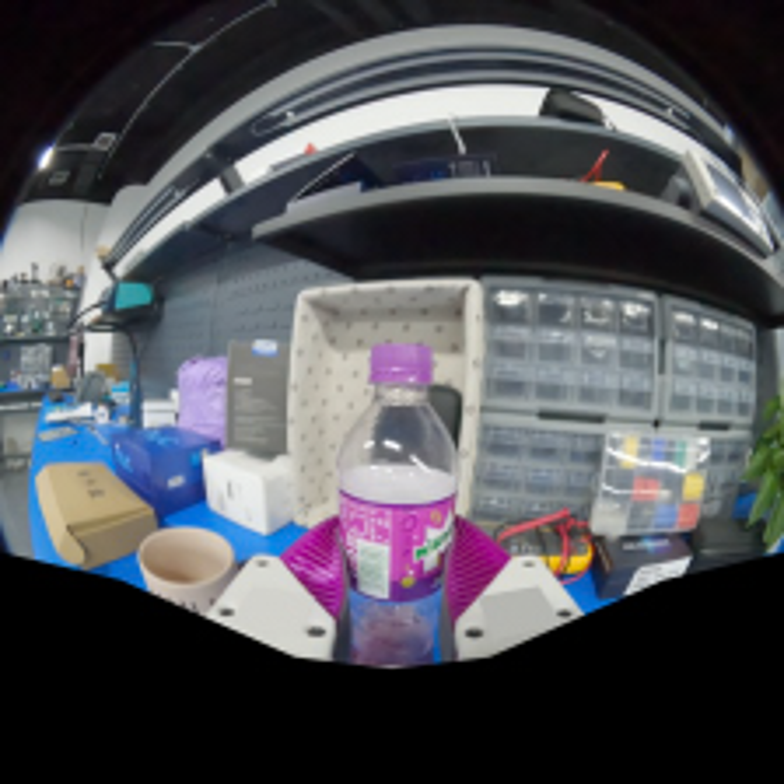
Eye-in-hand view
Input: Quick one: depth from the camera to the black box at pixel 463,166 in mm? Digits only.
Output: 400
